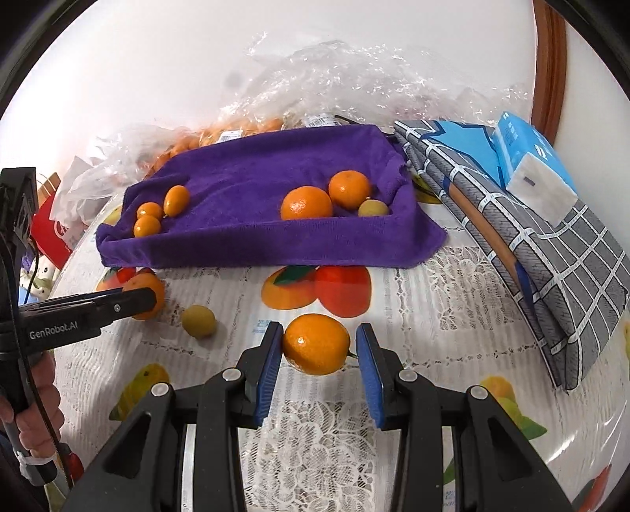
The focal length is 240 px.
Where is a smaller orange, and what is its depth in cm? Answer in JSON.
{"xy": [315, 344], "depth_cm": 10.5}
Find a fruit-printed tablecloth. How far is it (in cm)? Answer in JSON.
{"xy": [452, 315], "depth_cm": 15.2}
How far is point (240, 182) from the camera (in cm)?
28.2
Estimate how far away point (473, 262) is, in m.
0.176
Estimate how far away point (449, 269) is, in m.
0.174
